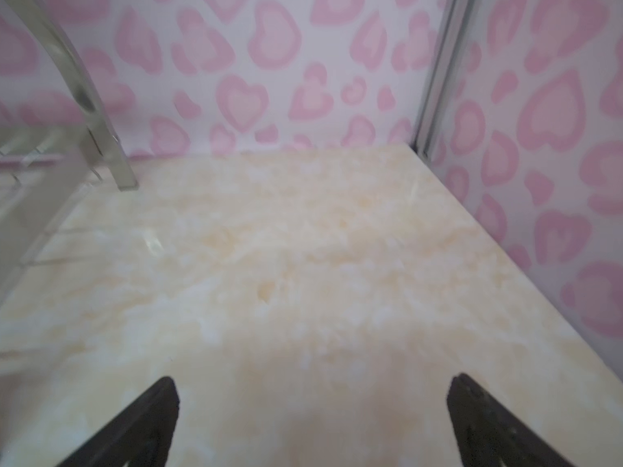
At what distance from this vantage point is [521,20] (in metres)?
0.308

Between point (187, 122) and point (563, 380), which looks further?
point (187, 122)

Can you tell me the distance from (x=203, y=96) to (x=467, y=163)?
1.280 ft

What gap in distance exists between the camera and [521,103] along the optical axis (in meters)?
0.315

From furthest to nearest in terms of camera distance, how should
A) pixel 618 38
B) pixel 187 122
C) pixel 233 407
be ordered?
1. pixel 187 122
2. pixel 618 38
3. pixel 233 407

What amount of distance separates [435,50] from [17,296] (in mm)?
545

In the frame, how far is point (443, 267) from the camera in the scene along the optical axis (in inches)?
10.16

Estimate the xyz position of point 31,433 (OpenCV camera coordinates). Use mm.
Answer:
(-161, 108, 155)

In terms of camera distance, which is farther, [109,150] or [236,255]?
[109,150]

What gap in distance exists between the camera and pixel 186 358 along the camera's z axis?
190 mm

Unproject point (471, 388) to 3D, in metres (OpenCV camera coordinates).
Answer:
(0.047, 0.042, 0.079)

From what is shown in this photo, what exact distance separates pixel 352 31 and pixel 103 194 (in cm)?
37.1

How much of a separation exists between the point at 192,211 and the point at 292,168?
144 millimetres

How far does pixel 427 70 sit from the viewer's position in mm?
417

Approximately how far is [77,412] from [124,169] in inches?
9.51

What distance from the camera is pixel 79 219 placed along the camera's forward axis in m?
0.290

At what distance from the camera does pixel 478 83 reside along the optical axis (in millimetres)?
371

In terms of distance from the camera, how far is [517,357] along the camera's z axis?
0.654ft

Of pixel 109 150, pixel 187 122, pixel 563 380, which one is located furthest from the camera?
pixel 187 122

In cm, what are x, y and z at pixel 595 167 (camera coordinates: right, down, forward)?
(26.0, -5.7, 25.1)

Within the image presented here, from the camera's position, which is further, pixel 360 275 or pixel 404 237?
pixel 404 237

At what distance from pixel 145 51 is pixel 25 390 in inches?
13.95

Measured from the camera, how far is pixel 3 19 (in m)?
0.308
